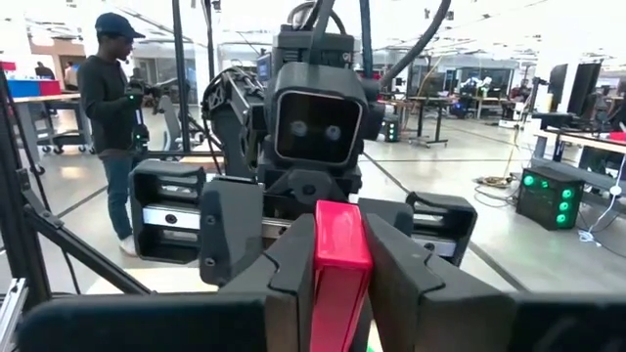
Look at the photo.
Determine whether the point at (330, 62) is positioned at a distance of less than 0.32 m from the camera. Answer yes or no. Yes.
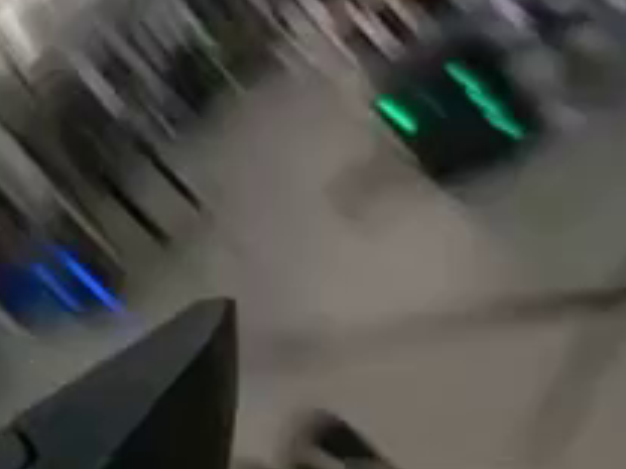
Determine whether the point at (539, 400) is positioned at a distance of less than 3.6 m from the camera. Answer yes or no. Yes.
